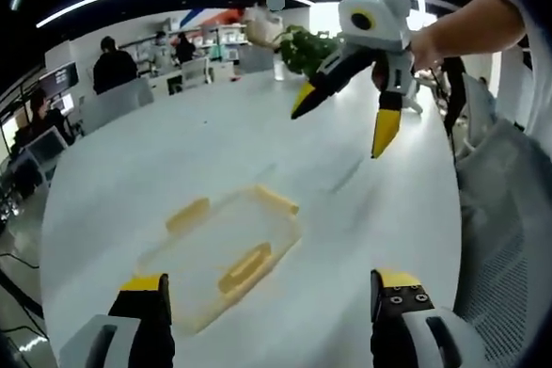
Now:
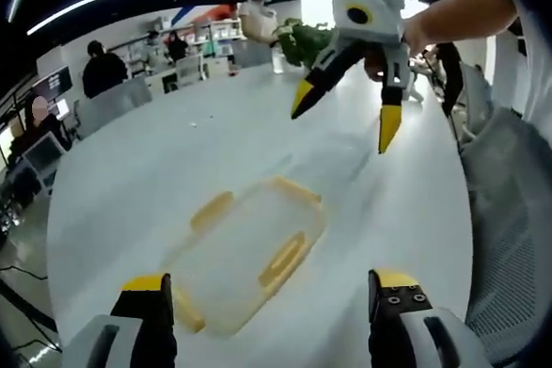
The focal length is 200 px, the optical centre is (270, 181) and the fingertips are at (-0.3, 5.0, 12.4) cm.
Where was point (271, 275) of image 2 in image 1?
[231, 283]
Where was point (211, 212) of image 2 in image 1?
[188, 216]
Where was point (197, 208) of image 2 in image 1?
[174, 211]
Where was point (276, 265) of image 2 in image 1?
[236, 274]
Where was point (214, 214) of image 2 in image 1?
[192, 218]
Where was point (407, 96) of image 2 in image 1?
[407, 104]
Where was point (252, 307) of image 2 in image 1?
[215, 310]
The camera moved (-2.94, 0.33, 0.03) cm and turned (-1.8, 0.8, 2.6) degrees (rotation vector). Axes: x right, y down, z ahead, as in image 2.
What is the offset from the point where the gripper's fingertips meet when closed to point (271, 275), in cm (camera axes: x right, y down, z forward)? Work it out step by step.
In image 1: (231, 283)
Lens distortion: too large to triangulate
Depth by eye ≈ 14.9 cm
Right of the camera ≈ 0.1 cm
Down from the camera ≈ 7.6 cm
From the fingertips = (right, down, depth) - fingertips = (0.1, 7.6, 14.9) - (-0.3, 5.0, 12.4) = (0.4, 2.6, 2.5) cm
Between the fingers? no
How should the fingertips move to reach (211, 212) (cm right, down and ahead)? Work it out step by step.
In image 1: (188, 216)
Lens distortion: too large to triangulate
Depth by eye ≈ 22.2 cm
Right of the camera ≈ -6.8 cm
Down from the camera ≈ 3.5 cm
From the fingertips = (right, down, depth) - fingertips = (-6.8, 3.5, 22.2) - (-0.3, 5.0, 12.4) = (-6.5, -1.5, 9.8) cm
Between the fingers? no
